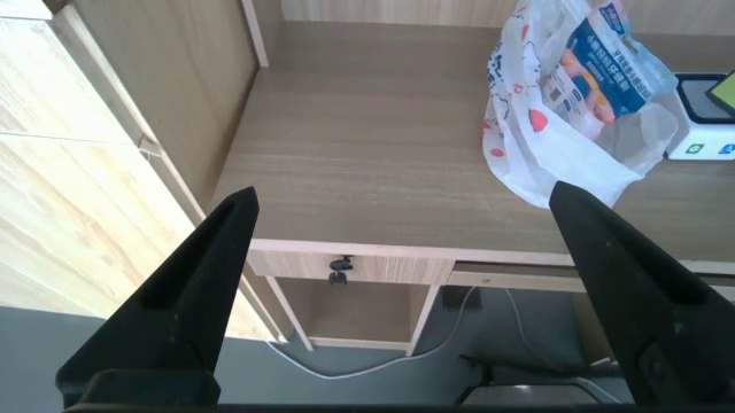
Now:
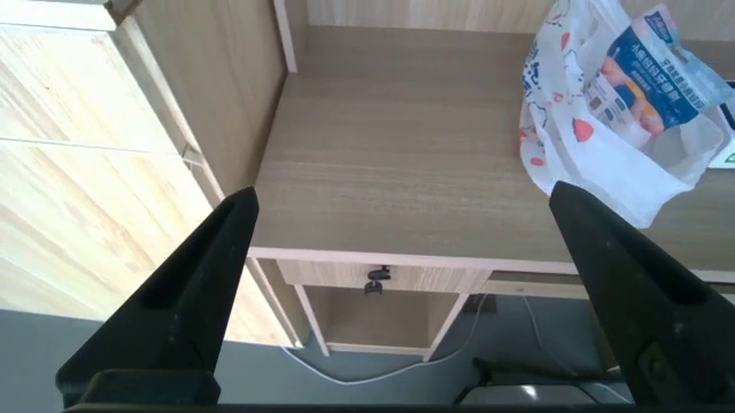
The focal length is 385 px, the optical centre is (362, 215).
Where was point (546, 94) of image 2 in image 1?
[507, 86]
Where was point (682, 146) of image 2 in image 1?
[642, 135]
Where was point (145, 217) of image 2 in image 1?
[111, 208]
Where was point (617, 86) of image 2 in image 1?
[574, 77]
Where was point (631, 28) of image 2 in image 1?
[587, 19]
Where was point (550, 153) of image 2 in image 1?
[510, 143]
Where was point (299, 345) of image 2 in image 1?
[282, 340]
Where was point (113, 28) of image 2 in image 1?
[49, 16]
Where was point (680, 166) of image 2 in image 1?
[637, 156]
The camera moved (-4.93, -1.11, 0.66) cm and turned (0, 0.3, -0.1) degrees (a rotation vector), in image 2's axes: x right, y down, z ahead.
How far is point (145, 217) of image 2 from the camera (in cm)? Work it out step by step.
Same point in image 1: (111, 208)
Lens distortion: small
Without the rotation = (111, 208) rotated by (0, -0.3, 0.1) degrees = (108, 208)
Shift in x = 108 - 145 = -37 px
Pixels from centre = 108 - 362 = -254 px
Depth = (focal length * move right - pixels from centre * move ahead) / shift = (385 * (-4.93) - (-254) * 0.66) / (-37) = (-1898.05 - (-167.64)) / (-37) = -1730.41 / (-37) = 46.8 cm
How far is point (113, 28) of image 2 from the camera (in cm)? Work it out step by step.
Same point in image 1: (49, 16)
Lens distortion: small
Without the rotation = (49, 16) rotated by (0, -0.3, 0.1) degrees = (46, 15)
Shift in x = 46 - 113 = -67 px
Pixels from centre = 46 - 362 = -316 px
Depth = (focal length * move right - pixels from centre * move ahead) / shift = (385 * (-4.93) - (-316) * 0.66) / (-67) = (-1898.05 - (-208.56)) / (-67) = -1689.49 / (-67) = 25.2 cm
